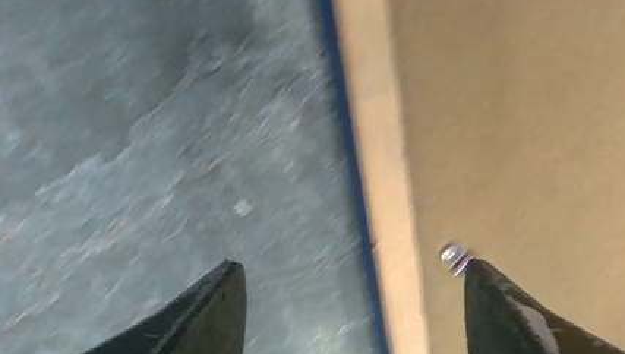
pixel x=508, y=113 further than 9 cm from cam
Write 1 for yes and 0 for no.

1

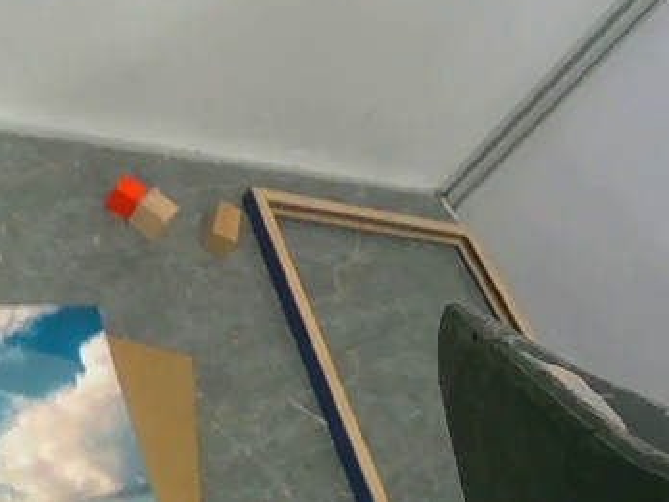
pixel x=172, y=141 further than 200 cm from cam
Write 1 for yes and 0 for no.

0

